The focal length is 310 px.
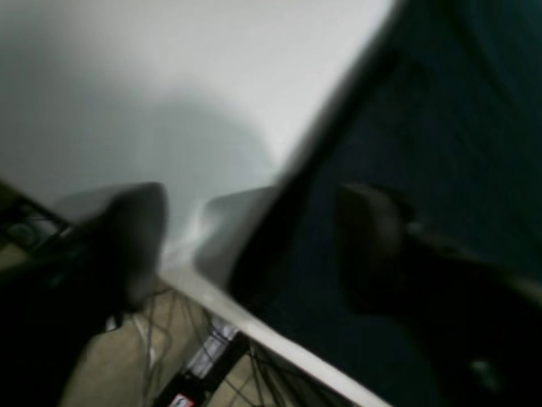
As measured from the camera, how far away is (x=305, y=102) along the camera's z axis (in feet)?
0.465

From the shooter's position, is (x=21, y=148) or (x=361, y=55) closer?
(x=21, y=148)

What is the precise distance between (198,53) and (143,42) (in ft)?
0.073

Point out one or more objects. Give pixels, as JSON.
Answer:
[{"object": "T-shirt", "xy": [453, 141]}]

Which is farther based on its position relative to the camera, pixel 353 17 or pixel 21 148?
pixel 353 17

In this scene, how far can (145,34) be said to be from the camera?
123 millimetres

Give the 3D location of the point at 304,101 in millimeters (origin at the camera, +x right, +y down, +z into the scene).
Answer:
(15, -47, 142)

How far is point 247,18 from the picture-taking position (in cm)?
13.6

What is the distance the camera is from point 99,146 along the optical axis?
110mm

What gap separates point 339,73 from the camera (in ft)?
0.488

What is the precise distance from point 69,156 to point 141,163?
0.025 metres

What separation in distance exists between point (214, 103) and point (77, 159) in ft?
0.188

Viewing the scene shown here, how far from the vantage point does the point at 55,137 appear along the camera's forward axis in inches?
4.15

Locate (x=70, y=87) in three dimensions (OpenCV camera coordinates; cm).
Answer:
(-7.5, -4.3, 11.1)

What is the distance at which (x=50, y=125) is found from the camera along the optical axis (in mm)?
105

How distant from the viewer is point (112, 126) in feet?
0.366

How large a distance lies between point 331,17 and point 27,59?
0.428ft
